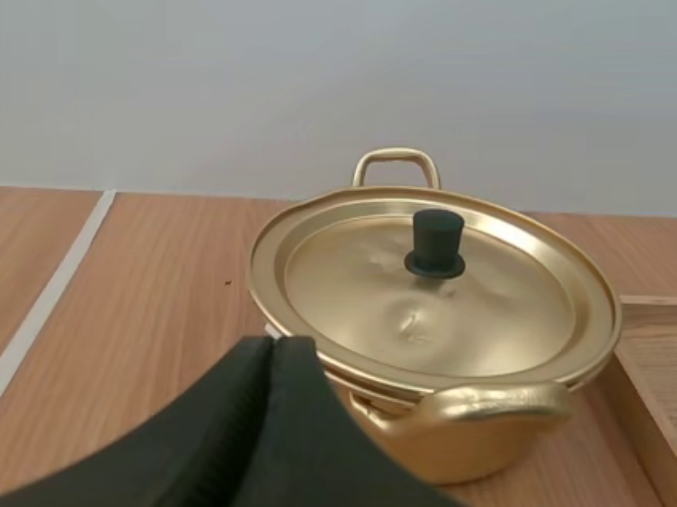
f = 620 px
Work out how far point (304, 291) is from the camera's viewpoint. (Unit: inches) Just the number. 10.9
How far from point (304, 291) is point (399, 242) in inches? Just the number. 2.4
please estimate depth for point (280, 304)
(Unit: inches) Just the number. 10.2
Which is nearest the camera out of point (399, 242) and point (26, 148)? point (399, 242)
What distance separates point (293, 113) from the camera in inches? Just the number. 18.0
